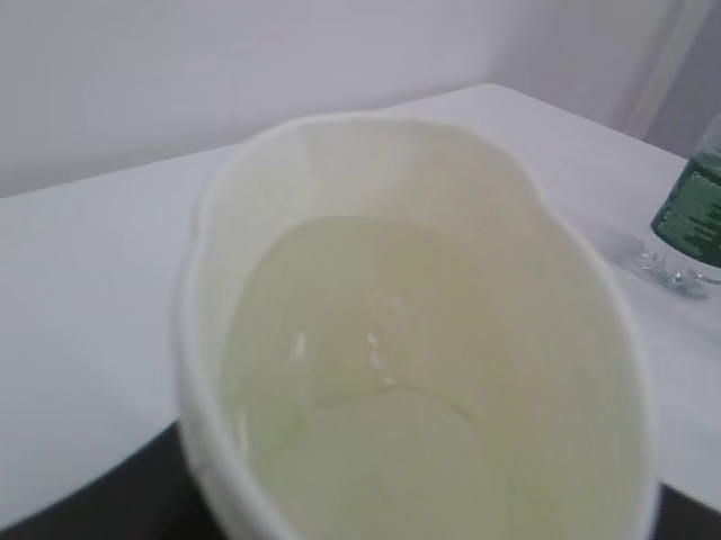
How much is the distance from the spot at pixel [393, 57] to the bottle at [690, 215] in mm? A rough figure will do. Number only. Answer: 294
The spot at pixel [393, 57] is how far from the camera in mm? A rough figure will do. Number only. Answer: 519
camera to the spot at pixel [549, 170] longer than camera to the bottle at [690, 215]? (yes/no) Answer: Yes
